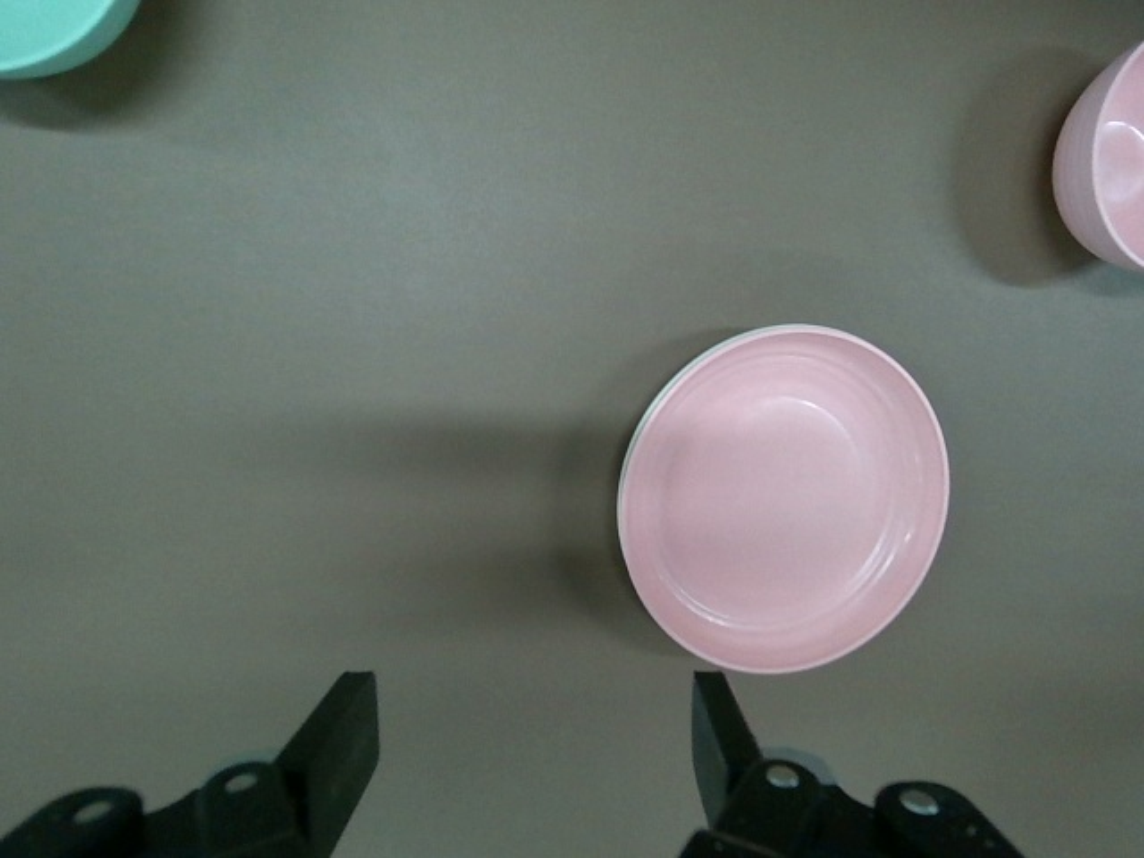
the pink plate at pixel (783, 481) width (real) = 19.6 cm
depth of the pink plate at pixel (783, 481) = 40.6 cm
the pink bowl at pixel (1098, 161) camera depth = 36.2 cm
